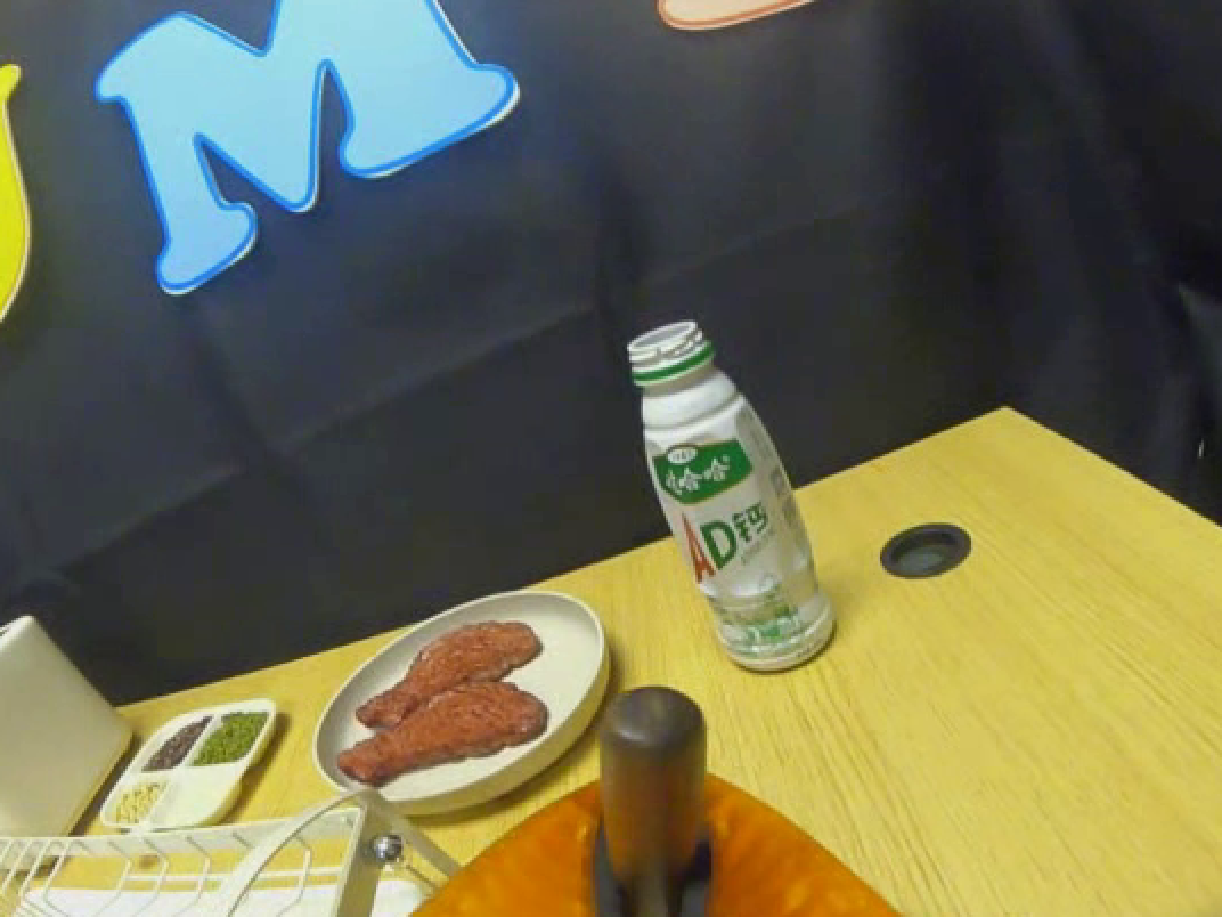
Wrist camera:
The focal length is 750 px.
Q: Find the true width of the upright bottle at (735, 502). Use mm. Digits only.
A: 58
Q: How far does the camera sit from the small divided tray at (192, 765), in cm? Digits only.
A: 43.4
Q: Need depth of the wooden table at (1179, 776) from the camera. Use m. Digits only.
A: 0.202
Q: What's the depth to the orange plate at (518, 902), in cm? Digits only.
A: 9.3
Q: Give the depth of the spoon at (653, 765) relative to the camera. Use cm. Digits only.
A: 9.2
